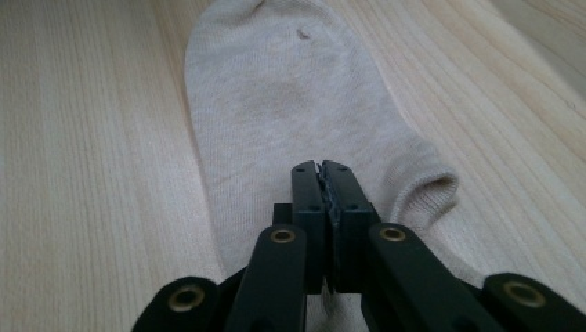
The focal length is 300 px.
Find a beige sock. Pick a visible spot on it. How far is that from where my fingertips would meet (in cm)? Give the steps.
Where the fingertips would meet: pixel (316, 183), depth ≈ 11.2 cm
Beige sock: pixel (292, 107), depth ≈ 11.6 cm
Ahead = object depth - fingertip depth = 11.6 - 11.2 = 0.4 cm
Right of the fingertips ≈ -0.9 cm
Down from the fingertips ≈ -2.9 cm
Straight-line distance = sqrt(ahead^2 + right^2 + down^2) = sqrt(0.4^2 + (-0.9)^2 + (-2.9)^2) = 3.1 cm
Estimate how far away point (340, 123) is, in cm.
10.9
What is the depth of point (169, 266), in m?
0.110
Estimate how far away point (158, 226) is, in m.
0.116
